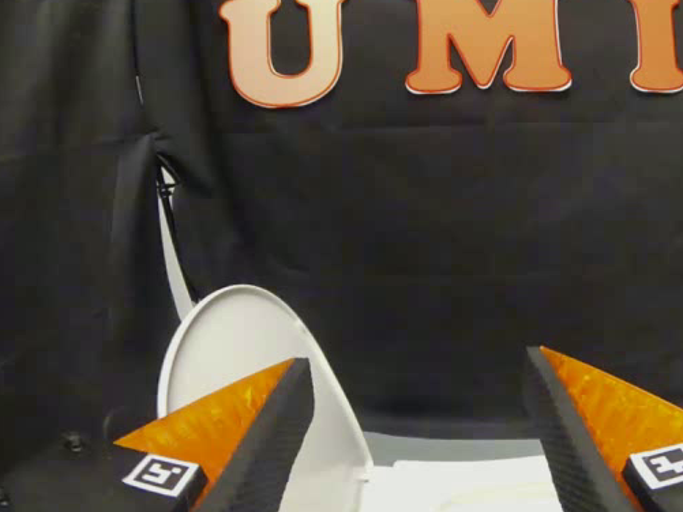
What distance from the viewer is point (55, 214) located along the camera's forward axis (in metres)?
0.87

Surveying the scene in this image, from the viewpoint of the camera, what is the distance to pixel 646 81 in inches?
31.52

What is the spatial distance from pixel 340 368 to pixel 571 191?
3.107 ft

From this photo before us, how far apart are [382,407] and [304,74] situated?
1.22 meters

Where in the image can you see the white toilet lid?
(224,343)

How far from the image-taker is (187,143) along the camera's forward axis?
1.12m

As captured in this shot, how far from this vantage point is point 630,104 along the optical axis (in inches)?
33.09

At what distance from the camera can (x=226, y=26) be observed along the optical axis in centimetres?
96.5

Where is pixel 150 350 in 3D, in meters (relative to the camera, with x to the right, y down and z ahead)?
(-0.595, 0.358, 1.240)

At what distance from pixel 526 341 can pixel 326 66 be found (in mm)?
1035

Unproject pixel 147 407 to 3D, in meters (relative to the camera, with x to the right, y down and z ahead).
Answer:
(-0.630, 0.581, 1.220)

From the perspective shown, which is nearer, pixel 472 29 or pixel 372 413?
pixel 472 29

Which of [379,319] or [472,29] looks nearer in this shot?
[472,29]

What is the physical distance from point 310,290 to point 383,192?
1.321 feet

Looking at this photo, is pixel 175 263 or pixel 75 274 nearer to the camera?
pixel 75 274

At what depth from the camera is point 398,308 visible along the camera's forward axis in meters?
1.23

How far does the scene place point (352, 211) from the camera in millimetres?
1122

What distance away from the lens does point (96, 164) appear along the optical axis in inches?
38.11
